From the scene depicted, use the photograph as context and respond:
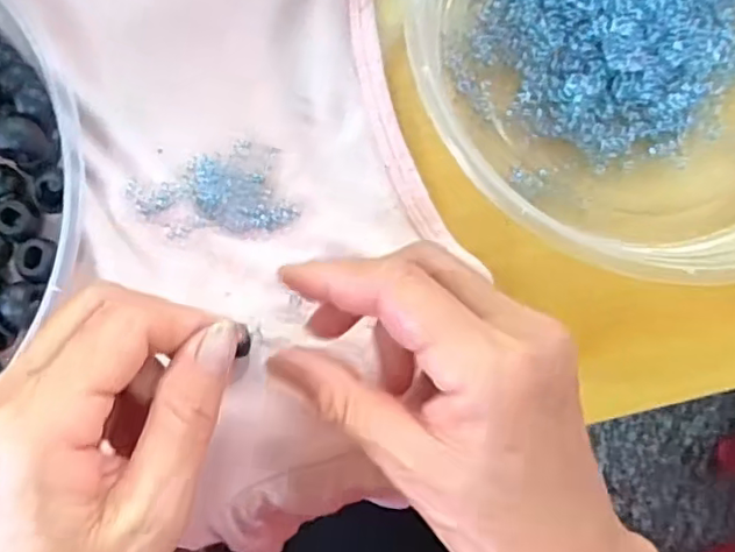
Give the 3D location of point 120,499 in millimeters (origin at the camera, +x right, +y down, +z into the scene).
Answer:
(-70, 63, 190)

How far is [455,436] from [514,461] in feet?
0.06

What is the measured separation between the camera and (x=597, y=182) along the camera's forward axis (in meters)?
0.30

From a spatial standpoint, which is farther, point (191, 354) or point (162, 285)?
point (162, 285)

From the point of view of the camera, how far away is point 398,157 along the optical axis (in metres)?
0.29

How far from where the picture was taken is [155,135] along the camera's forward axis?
0.29m

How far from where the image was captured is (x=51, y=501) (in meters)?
0.18

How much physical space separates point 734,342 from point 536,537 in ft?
0.47

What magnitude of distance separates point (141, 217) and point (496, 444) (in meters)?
0.17

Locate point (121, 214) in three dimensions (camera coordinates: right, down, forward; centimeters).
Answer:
(-10.0, -2.4, 27.9)

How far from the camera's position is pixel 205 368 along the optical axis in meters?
0.21

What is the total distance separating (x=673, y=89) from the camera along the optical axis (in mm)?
297

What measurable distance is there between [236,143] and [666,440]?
715mm

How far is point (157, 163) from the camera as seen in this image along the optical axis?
0.932 ft

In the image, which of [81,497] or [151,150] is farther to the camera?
[151,150]

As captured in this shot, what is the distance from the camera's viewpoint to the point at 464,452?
20.5cm

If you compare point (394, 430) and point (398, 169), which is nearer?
point (394, 430)

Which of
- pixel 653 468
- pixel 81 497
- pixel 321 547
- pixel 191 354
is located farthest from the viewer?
pixel 653 468

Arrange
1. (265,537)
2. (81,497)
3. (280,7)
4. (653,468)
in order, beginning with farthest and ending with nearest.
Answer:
(653,468) > (280,7) > (265,537) > (81,497)

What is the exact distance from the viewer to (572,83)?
0.29 m

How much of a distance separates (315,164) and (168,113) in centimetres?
6.5

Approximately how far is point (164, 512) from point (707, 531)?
2.578 ft

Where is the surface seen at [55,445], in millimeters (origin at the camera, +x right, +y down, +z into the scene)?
(-84, 46, 181)
